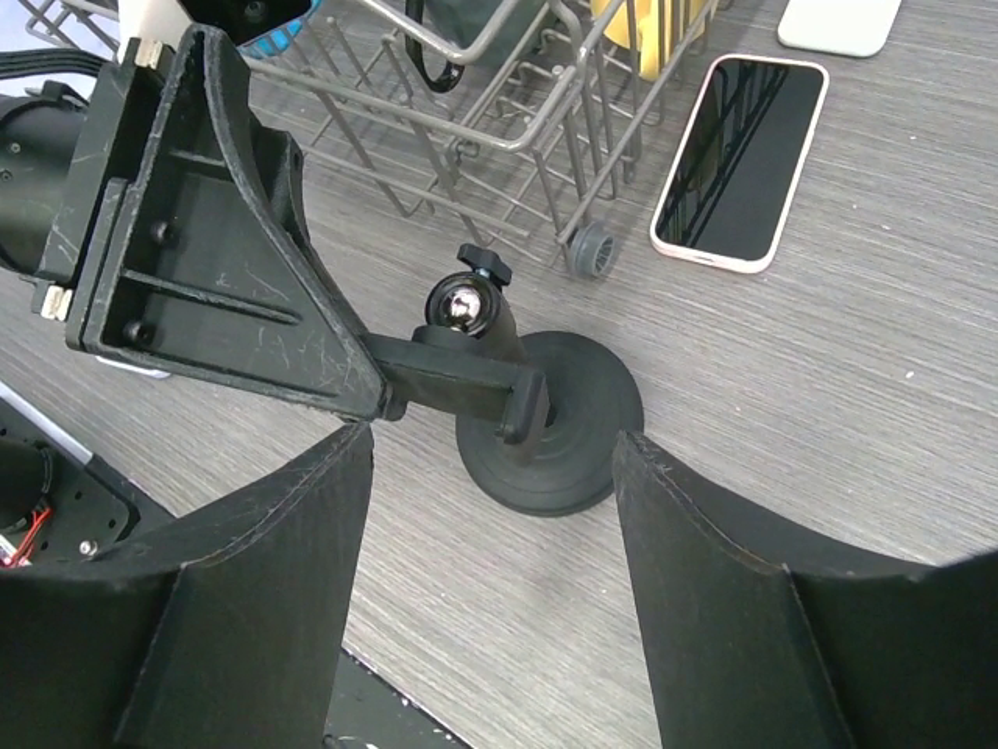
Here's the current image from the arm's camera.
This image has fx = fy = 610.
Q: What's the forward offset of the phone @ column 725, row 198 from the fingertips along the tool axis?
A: Around 24.3 centimeters.
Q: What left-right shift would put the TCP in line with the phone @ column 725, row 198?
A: Right: 14.0 centimeters.
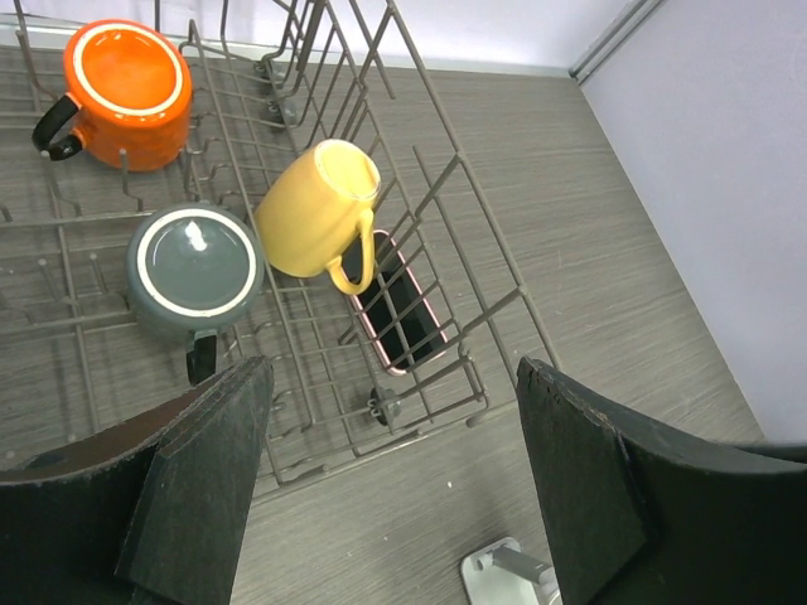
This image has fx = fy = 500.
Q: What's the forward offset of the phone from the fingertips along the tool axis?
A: Around 23.1 centimeters.
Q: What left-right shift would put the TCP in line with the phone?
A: Right: 2.0 centimeters.
